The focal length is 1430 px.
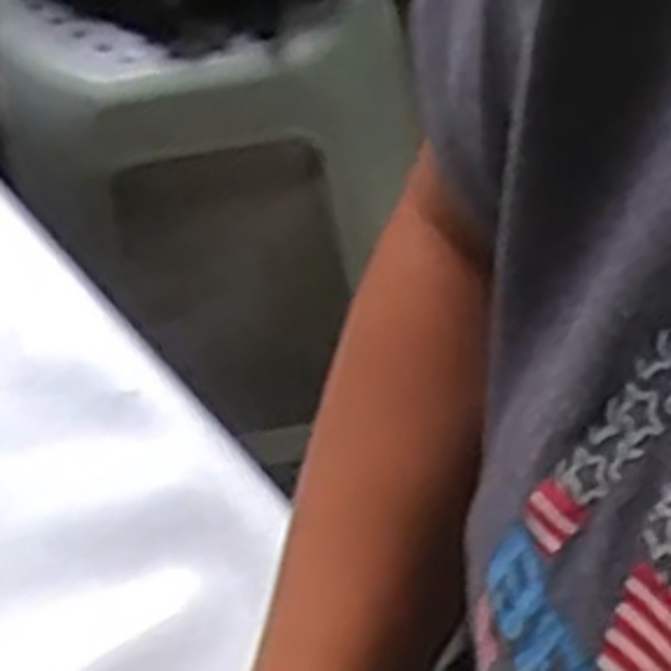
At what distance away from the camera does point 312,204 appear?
4.772ft

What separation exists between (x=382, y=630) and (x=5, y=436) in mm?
187

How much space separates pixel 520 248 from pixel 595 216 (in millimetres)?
28

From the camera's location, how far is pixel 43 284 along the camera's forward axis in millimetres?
578

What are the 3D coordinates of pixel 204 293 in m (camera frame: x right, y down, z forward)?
(-0.132, -0.043, 1.434)

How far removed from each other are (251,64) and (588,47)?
667mm

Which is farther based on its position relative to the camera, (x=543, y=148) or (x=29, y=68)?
(x=29, y=68)

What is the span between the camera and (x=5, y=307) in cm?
57.5

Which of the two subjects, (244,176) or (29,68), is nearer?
(29,68)

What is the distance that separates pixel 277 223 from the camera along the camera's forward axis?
144.5cm

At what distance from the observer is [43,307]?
0.57 metres

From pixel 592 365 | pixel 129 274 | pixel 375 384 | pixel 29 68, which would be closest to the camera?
pixel 592 365

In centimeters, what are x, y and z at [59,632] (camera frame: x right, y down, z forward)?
(-9.9, 10.6, 51.0)

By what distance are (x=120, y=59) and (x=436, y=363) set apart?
1.841ft

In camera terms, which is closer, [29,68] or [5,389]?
[5,389]

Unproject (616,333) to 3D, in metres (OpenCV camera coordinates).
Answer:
(0.052, -0.001, 0.269)

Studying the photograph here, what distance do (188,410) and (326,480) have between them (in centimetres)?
11.2

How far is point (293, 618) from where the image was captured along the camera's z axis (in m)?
0.44

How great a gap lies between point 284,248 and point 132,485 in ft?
3.05

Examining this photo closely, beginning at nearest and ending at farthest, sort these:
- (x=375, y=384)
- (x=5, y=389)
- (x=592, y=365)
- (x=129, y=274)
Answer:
1. (x=592, y=365)
2. (x=375, y=384)
3. (x=5, y=389)
4. (x=129, y=274)

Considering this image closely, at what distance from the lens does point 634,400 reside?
0.882 feet

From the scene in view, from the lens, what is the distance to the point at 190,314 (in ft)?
4.69

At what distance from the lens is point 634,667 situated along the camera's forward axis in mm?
274
